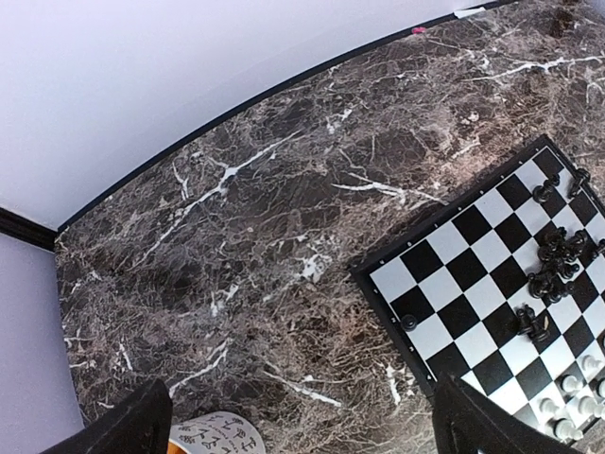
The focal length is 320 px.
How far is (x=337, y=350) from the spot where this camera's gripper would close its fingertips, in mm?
219

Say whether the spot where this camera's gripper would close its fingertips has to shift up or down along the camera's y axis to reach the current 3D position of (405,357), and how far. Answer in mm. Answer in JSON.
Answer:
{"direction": "down", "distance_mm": 61}

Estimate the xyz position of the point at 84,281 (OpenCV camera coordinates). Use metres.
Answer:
(-0.319, 0.081, 0.419)

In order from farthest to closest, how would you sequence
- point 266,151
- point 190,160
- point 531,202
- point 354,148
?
point 190,160 > point 266,151 > point 354,148 > point 531,202

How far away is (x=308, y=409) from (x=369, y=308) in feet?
0.383

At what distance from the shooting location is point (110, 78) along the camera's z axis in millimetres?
326

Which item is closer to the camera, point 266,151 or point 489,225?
point 489,225

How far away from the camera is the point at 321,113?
1.288 feet

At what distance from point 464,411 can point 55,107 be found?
1.563ft

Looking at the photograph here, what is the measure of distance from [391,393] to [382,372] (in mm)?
24

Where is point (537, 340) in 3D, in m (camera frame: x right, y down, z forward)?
(0.225, 0.103, 0.230)

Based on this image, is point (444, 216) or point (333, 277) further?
point (333, 277)

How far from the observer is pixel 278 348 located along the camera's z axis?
314 mm

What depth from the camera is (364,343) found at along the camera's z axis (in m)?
0.293

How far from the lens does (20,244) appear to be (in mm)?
444

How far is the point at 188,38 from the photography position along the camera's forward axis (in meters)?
0.329

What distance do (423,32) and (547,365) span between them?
45.8 centimetres

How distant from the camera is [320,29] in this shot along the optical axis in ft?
1.264

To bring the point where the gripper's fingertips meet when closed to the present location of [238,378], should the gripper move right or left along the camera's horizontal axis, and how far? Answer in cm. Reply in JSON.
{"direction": "left", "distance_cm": 6.1}

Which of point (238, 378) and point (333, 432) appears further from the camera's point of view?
point (238, 378)

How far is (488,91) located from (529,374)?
1.090ft

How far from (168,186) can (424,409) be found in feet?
1.342

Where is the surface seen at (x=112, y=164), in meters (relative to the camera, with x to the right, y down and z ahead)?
(-0.283, -0.100, 0.444)

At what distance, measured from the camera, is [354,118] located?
0.377 m

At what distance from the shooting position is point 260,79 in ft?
1.398

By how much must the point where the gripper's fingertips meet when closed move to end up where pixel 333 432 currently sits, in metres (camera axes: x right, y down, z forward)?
(0.035, 0.144, 0.179)

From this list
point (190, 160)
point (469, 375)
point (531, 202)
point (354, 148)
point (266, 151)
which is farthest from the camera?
point (190, 160)
